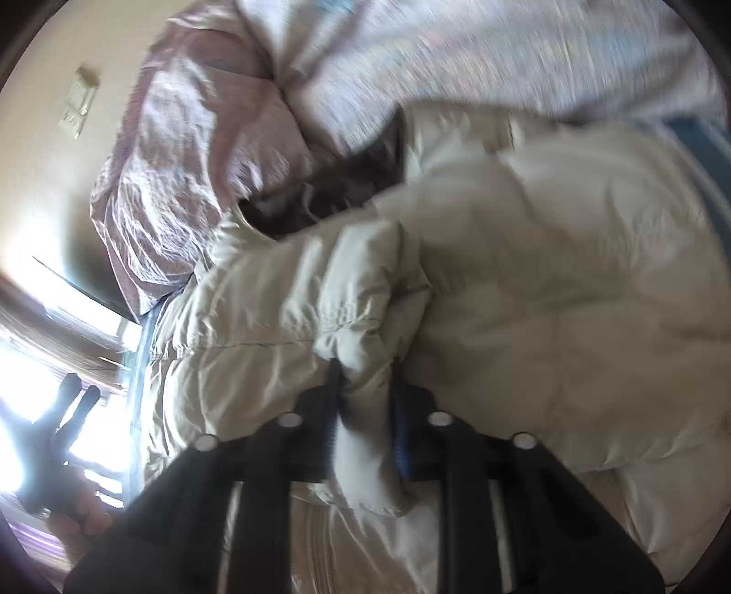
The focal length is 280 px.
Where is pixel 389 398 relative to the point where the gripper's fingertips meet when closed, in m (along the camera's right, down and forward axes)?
(0.008, 0.000, -0.032)

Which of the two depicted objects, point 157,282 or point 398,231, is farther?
point 157,282

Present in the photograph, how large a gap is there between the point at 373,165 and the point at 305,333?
0.176m

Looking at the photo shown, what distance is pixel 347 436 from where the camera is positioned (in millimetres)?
96

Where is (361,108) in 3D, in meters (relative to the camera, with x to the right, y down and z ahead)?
(-0.002, -0.172, 0.211)

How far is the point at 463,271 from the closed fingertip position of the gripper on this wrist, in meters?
0.071

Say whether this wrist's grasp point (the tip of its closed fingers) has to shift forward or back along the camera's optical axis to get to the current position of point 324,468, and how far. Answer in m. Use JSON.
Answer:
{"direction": "back", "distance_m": 0.064}

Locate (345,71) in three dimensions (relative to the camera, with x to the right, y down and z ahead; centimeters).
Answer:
(-1.7, -21.0, 19.6)

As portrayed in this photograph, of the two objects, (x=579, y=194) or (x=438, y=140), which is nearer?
(x=579, y=194)

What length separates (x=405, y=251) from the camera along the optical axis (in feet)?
0.421

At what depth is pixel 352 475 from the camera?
9.4 centimetres

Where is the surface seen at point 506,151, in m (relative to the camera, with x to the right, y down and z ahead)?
(0.110, -0.115, 0.175)

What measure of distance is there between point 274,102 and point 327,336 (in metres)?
0.284

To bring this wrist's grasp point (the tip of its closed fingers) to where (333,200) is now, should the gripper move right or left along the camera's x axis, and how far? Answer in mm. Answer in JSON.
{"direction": "left", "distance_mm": 29}

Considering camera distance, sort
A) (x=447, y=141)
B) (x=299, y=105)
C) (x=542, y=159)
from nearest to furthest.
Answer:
1. (x=542, y=159)
2. (x=447, y=141)
3. (x=299, y=105)

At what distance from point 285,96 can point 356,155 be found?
120 mm

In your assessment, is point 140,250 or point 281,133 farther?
point 140,250

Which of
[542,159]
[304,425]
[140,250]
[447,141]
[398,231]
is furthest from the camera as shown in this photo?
[140,250]

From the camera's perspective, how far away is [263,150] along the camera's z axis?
0.822 ft

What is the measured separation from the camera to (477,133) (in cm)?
18.1

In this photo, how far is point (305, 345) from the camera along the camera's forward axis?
0.441ft

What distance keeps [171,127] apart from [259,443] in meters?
0.366

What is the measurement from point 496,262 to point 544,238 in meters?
0.030

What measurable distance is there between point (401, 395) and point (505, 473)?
0.044 m

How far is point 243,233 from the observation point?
0.873ft

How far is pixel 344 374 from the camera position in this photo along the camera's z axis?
4.18 inches

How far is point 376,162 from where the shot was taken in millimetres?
234
